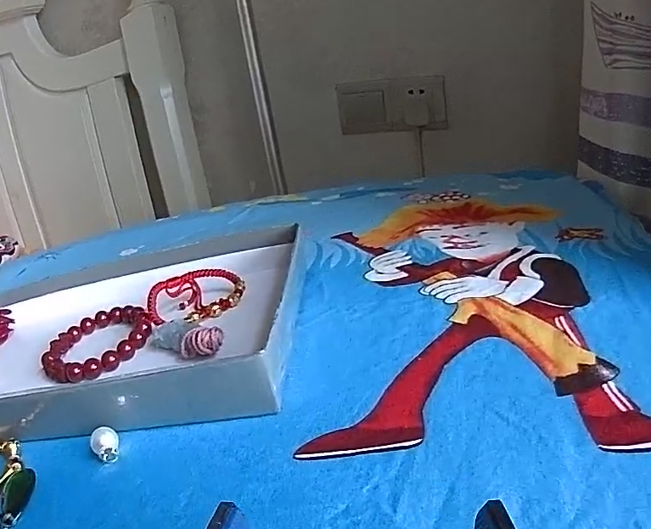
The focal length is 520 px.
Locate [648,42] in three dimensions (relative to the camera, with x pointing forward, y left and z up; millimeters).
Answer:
(405, -297, 236)

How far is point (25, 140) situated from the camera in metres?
0.993

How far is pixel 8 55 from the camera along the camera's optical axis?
0.920 meters

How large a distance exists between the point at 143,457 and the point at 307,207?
351 mm

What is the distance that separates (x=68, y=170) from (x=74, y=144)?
0.197 feet

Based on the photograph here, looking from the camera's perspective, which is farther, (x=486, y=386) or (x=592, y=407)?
(x=486, y=386)

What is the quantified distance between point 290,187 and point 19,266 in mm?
491

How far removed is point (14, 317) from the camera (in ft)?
1.270

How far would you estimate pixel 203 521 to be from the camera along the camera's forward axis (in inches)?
6.79

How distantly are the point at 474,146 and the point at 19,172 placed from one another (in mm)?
941

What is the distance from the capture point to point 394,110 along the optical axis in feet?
2.716

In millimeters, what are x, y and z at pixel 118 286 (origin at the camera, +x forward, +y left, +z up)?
(381, 158, -11)

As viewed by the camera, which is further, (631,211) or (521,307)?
(631,211)

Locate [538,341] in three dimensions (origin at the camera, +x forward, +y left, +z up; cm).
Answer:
(24.3, -10.6, -3.5)

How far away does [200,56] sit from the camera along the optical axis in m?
0.877

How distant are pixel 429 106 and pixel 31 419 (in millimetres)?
735

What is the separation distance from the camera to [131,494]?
19.2 cm

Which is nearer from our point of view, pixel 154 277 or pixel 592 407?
pixel 592 407

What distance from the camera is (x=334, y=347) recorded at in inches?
10.60

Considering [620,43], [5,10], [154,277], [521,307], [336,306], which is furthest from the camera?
[5,10]

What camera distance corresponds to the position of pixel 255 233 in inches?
14.62

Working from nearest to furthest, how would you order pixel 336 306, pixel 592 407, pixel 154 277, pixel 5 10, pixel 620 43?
pixel 592 407 < pixel 336 306 < pixel 154 277 < pixel 620 43 < pixel 5 10

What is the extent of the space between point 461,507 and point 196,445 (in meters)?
0.118
